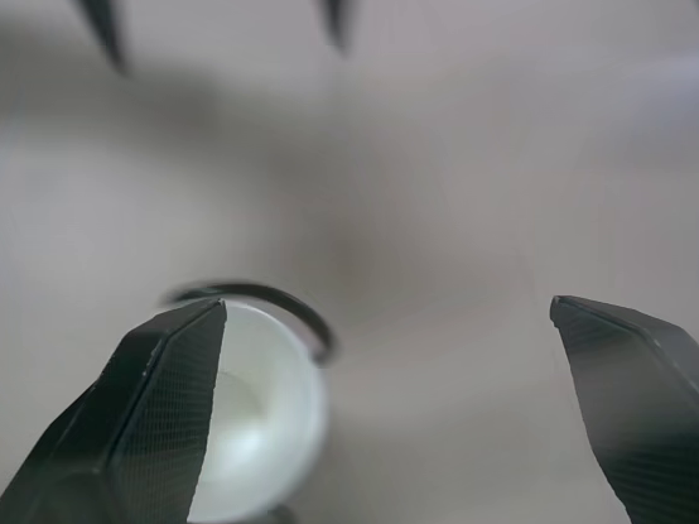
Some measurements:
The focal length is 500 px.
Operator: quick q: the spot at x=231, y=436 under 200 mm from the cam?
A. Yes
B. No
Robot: B.
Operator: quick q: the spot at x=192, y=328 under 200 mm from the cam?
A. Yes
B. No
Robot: A.
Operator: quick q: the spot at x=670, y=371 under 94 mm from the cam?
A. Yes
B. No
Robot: A.
